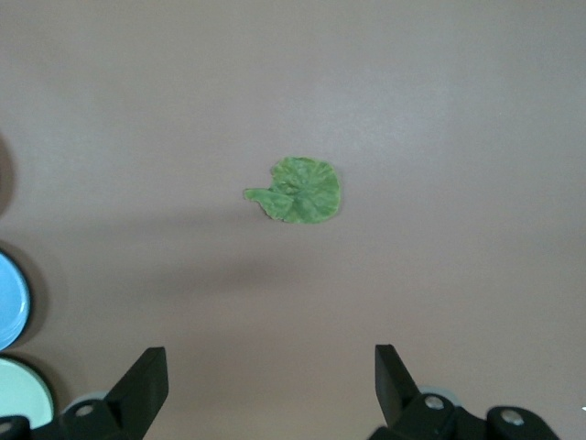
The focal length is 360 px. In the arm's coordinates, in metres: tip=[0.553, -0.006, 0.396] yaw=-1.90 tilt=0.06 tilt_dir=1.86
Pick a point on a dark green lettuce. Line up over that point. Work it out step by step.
Dark green lettuce: at (300, 190)
Where the gripper would land: (298, 221)
Error right in the picture: about 0.004 m
Error up in the picture: about 0.049 m
Picture right, in the arm's axes = (cos(yaw), sin(yaw)) = (cos(-1.90), sin(-1.90)) = (-0.323, -0.946)
Picture up, in the arm's axes = (-sin(yaw), cos(yaw)) = (0.946, -0.323)
Move = error right * picture right + error up * picture up = 0.004 * (-0.323, -0.946) + 0.049 * (0.946, -0.323) = (0.045, -0.020) m
Goal = tip + move = (0.553, -0.006) + (0.045, -0.020) = (0.598, -0.026) m
Length of the move = sqrt(0.045^2 + (-0.020)^2) = 0.049 m
Lined up before the move (within 0.02 m)? 0.049 >= 0.02, so no
